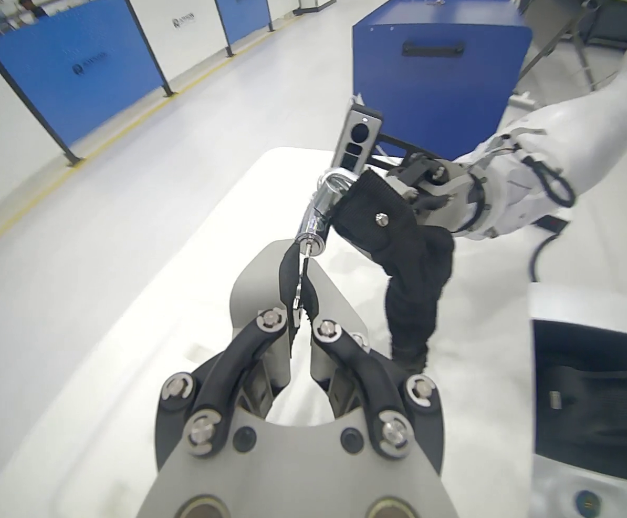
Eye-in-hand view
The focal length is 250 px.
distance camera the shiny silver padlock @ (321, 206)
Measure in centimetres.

Roughly 14 centimetres from the viewpoint.

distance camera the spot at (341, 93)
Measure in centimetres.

Roughly 230 centimetres from the viewpoint.

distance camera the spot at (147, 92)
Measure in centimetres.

Roughly 264 centimetres from the viewpoint.

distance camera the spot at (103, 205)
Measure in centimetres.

Roughly 167 centimetres from the viewpoint.

